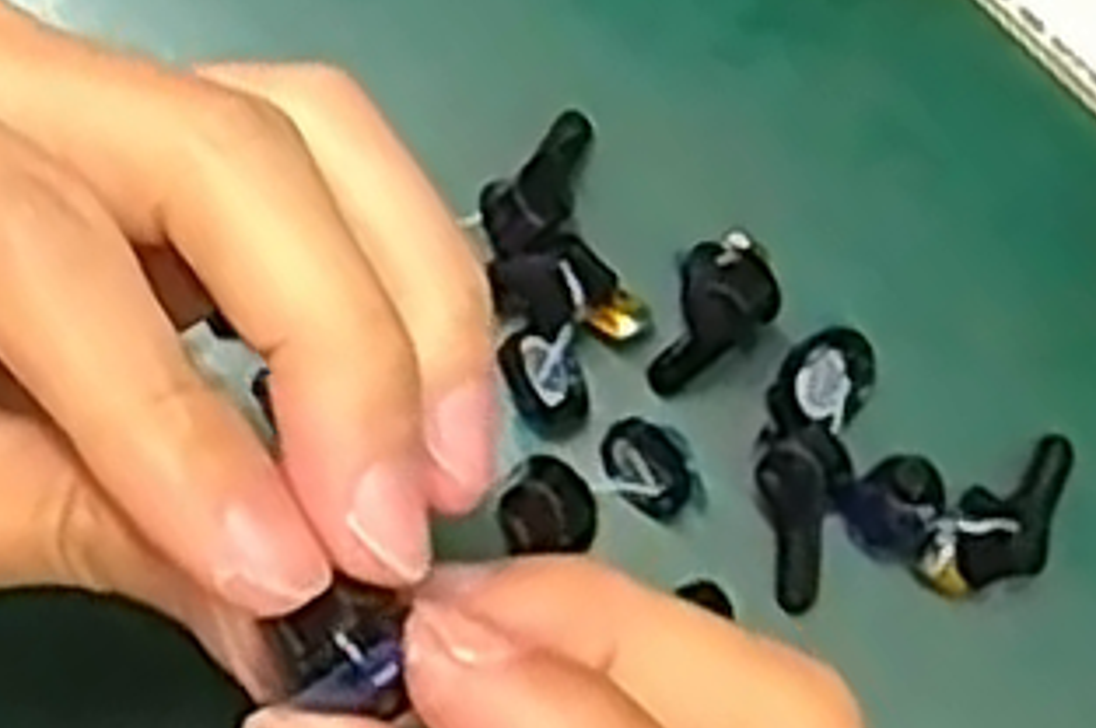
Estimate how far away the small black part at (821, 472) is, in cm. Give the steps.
Edges: (847, 326), (781, 612)
Physical span ~ 5.0 cm
Span in pixels = sqrt((847 - 781)**2 + (612 - 326)**2) = 294 px
Focal length ~ 2010 px
Distance from the camera = focal length * physical span / span in pixels = 2010 * 5.0 / 294 = 34.2 cm
